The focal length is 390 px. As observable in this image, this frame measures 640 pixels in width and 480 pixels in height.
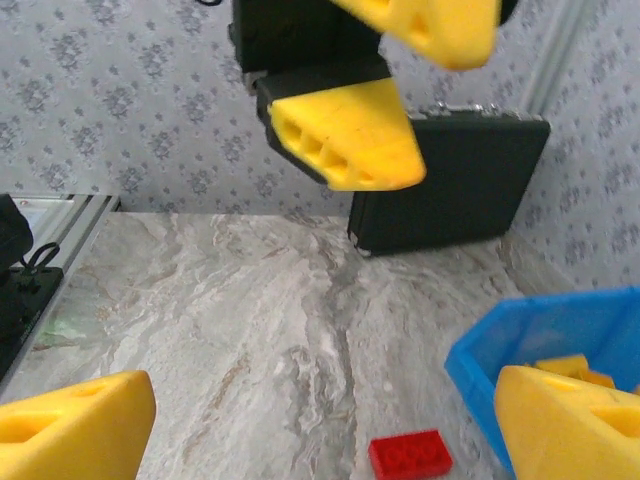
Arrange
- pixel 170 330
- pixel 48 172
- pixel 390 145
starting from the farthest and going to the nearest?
pixel 48 172 → pixel 170 330 → pixel 390 145

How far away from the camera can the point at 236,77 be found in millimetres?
600

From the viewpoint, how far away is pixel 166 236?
0.593 meters

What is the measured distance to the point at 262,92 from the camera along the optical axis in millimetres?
157

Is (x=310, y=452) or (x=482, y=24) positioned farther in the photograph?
(x=310, y=452)

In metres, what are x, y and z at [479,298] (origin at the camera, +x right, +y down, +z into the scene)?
(0.224, 0.082, 0.552)

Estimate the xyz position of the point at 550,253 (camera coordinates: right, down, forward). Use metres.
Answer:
(0.402, 0.023, 0.680)

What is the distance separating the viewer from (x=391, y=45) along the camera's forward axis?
0.611 meters

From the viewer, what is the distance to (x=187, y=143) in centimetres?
64.6

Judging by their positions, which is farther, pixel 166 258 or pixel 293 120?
pixel 166 258

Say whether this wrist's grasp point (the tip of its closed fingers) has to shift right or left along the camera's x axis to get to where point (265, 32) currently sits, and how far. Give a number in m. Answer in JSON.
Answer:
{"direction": "left", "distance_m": 0.023}

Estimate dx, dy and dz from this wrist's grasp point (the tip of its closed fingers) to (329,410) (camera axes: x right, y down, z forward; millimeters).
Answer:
(7, 130, 285)

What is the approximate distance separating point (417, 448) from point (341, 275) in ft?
0.876

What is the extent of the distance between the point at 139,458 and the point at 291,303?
1.355 feet

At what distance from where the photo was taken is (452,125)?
51.5 cm

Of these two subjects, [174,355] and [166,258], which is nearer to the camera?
[174,355]

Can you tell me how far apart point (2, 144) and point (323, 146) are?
2.237 feet

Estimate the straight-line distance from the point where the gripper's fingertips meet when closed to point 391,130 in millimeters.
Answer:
100

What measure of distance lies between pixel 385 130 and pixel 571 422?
113mm

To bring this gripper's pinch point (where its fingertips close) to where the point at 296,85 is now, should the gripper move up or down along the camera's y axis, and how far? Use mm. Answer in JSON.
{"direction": "up", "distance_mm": 99}

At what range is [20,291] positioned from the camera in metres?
0.444

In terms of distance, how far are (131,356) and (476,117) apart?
52.7 centimetres

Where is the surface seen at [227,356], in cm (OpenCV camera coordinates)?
(-10.1, 12.5, 41.8)

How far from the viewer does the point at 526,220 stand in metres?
0.739

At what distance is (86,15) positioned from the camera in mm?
525

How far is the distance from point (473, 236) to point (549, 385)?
619 mm

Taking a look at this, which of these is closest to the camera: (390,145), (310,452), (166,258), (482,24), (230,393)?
(482,24)
